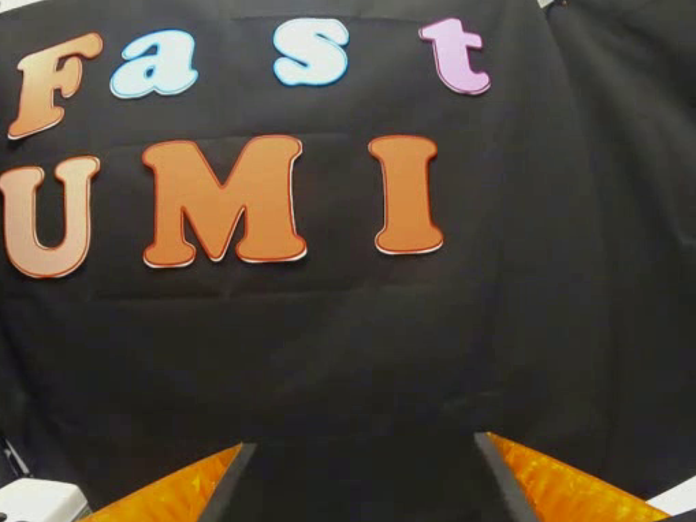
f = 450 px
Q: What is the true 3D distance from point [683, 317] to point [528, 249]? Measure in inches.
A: 19.2 inches
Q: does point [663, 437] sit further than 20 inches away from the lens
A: yes
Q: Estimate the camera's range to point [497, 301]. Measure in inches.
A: 43.8 inches
